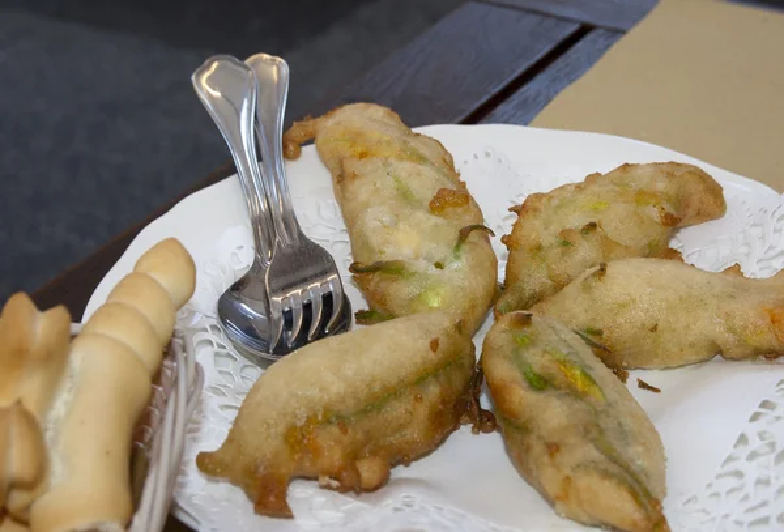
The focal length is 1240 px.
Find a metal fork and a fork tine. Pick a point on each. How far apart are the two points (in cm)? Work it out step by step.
Metal fork: pixel (293, 250), depth ≈ 68.0 cm
Fork tine: pixel (335, 302), depth ≈ 65.7 cm
Gap in the image plane ≈ 3.7 cm
Depth gap = 68.0 - 65.7 = 2.3 cm
Distance = sqrt(gap in the image plane^2 + depth gap^2) = sqrt(3.7^2 + 2.3^2) = 4.4 cm
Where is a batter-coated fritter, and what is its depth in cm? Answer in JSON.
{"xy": [348, 409], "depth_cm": 56.4}
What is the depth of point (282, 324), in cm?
64.3
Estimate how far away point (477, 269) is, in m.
0.646
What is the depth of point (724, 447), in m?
0.573
